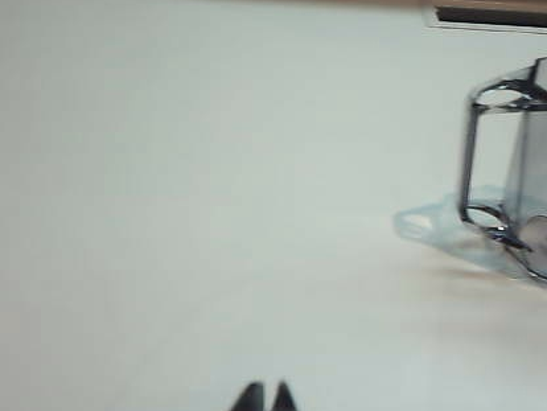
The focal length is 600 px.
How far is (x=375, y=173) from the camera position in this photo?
1.290 ft

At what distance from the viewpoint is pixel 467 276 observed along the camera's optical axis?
1.033 feet

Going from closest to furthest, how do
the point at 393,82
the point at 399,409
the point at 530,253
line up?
the point at 399,409 → the point at 530,253 → the point at 393,82

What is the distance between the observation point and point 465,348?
278mm

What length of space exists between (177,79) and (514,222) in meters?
0.309

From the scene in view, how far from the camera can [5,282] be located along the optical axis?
1.042ft

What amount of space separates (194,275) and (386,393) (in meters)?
0.115

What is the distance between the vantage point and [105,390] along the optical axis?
0.265 metres

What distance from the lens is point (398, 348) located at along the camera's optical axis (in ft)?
0.915

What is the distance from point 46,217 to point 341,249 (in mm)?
170

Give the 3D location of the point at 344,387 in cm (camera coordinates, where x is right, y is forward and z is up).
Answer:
(3.1, 26.3, -7.8)

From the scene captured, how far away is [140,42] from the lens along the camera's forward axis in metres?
0.569

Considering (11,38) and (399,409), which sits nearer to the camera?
(399,409)

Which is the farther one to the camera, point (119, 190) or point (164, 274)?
point (119, 190)

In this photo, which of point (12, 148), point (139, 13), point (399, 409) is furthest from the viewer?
point (139, 13)

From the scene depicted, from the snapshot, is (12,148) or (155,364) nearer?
(155,364)

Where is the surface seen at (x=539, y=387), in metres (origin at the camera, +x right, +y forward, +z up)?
(0.116, 0.260, -0.080)

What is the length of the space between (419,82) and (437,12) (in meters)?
0.197

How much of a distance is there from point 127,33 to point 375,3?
0.927ft

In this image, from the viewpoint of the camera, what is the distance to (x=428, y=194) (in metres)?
0.374

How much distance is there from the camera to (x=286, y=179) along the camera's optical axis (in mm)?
389

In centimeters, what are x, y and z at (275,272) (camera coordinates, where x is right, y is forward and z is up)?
(0.1, 32.0, -3.5)
